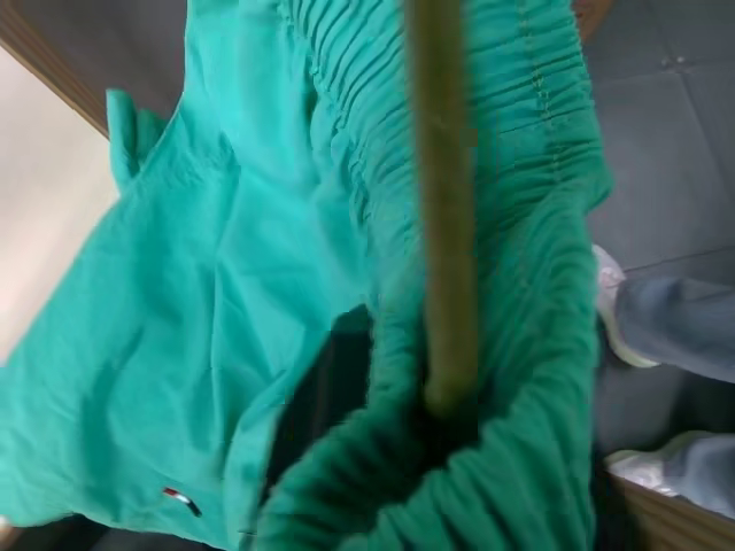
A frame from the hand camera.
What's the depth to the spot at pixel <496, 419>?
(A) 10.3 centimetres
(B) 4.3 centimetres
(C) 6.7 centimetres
(C)
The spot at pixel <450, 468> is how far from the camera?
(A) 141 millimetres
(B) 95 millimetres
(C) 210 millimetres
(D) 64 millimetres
(D)
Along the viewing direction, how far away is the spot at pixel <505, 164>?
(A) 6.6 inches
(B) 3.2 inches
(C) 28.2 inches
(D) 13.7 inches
(B)
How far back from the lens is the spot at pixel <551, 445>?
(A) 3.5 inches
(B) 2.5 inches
(B)
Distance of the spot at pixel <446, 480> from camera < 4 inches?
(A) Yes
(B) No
(A)
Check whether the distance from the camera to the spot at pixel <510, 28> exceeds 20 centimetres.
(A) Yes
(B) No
(B)
